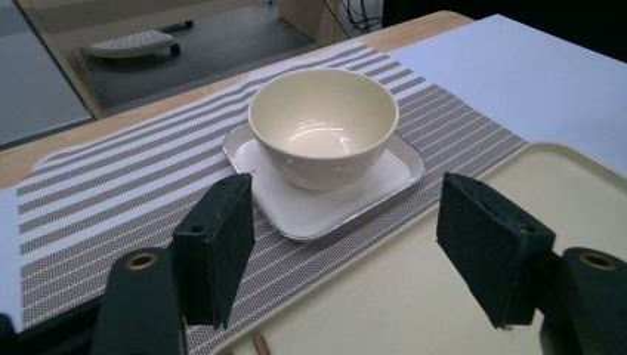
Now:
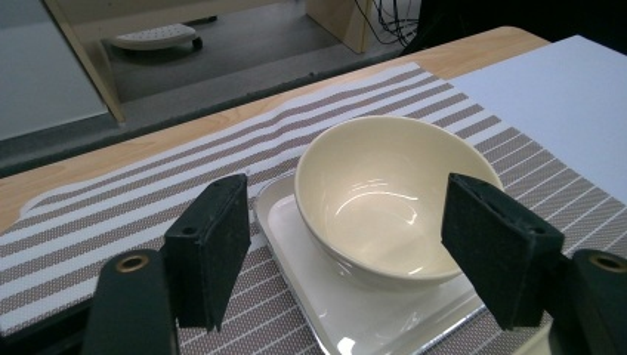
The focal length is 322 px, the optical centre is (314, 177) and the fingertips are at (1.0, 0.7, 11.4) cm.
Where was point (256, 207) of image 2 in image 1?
[226, 147]
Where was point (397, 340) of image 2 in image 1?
[331, 223]
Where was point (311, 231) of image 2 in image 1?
[267, 148]
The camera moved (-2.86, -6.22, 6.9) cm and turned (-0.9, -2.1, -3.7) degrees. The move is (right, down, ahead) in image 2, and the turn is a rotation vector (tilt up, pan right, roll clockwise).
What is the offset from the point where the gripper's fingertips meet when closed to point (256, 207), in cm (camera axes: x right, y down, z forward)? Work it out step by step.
In image 1: (226, 147)
Lens distortion: small
Without the rotation = (226, 147) rotated by (0.9, 2.1, 3.7) degrees = (241, 137)
Disparity in y = 137 - 207 = -70 px
Pixels from centre = 137 - 177 = -40 px
Depth = (focal length · move down - pixels from centre · move ahead) / disparity = (322 · (-6.22) - (-40) · 6.9) / (-70) = (-2002.84 - (-276)) / (-70) = -1726.84 / (-70) = 24.7 cm
Right of the camera = (x - centre x) · depth / focal length = (256 - 314) · 24.7 / 322 = -4.4 cm
Down from the camera = (y - centre y) · depth / focal length = (207 - 177) · 24.7 / 322 = 2.3 cm
Offset = (right, down, depth) - fingertips = (-4.4, 2.3, 24.7) - (1.0, 0.7, 11.4) = (-5.4, 1.6, 13.3) cm
Would closing now pinch that exact spot? no
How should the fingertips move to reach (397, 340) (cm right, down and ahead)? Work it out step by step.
In image 1: (331, 223)
Lens distortion: small
Without the rotation = (331, 223) rotated by (0.9, 2.1, 3.7) degrees = (340, 219)
Disparity in y = 219 - 340 = -121 px
Pixels from centre = 219 - 177 = 42 px
Depth = (focal length · move down - pixels from centre · move ahead) / disparity = (322 · (-6.22) - 42 · 6.9) / (-121) = (-2002.84 - 289.8) / (-121) = -2292.64 / (-121) = 18.9 cm
Right of the camera = (x - centre x) · depth / focal length = (397 - 314) · 18.9 / 322 = 4.9 cm
Down from the camera = (y - centre y) · depth / focal length = (340 - 177) · 18.9 / 322 = 9.6 cm
Offset = (right, down, depth) - fingertips = (4.9, 9.6, 18.9) - (1.0, 0.7, 11.4) = (3.9, 8.9, 7.5) cm
Would closing now pinch that exact spot? no
